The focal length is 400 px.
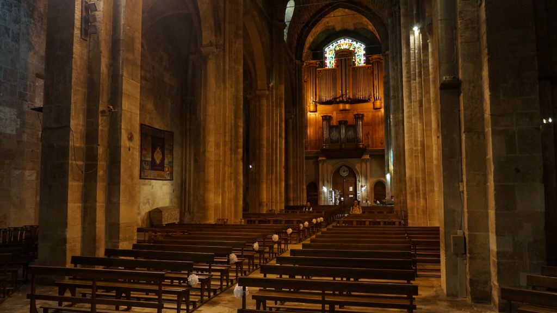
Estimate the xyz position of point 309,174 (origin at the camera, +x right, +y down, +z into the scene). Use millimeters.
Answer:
(2770, 1642, 35938)

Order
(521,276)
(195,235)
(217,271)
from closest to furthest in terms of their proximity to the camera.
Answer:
(521,276), (217,271), (195,235)

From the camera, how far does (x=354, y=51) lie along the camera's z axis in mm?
37125

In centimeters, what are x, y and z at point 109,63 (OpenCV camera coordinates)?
(-365, -201, 859)

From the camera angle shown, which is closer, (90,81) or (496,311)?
(496,311)

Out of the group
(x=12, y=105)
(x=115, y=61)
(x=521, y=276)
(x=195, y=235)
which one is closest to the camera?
(x=521, y=276)

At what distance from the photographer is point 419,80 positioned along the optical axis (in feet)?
42.3

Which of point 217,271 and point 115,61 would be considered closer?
point 217,271

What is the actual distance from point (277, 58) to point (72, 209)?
19881 mm

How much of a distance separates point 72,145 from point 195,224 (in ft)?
20.3

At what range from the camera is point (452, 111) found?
255 inches

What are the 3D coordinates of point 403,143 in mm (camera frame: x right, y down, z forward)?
(6149, -630, 19641)

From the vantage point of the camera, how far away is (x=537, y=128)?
5.35m

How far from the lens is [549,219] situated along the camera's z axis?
18.7 feet

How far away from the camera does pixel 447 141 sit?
646cm

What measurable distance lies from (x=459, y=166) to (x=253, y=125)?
19.1 meters

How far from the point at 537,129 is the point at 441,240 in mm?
2351

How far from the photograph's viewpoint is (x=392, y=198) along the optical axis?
2817cm

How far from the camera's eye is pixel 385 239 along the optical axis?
27.6 feet

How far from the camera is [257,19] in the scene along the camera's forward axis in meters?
23.2

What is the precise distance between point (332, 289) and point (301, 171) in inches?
1080

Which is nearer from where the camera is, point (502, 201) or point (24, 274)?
point (502, 201)

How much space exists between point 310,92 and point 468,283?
104ft
